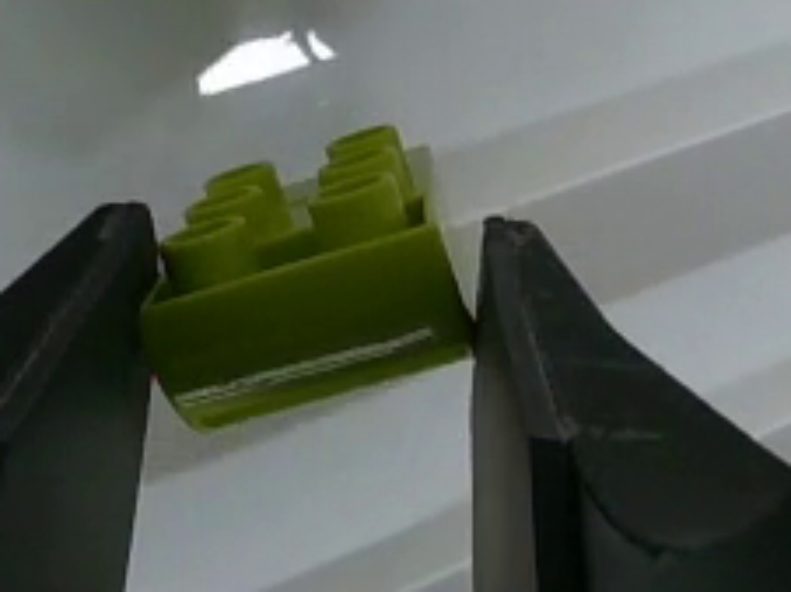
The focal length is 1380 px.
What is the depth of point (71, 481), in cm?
10.8
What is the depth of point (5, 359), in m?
0.10
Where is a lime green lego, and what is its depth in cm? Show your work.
Pixel: (302, 292)
Edges: (144, 321), (437, 238)
Size in the image = sqrt((437 - 144)^2 + (321 - 238)^2) = 305 px
Real size: about 3.0 cm
Distance = focal length * real size / size in the image = 1380 * 3.0 / 305 = 13.6 cm
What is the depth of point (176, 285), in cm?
13.9
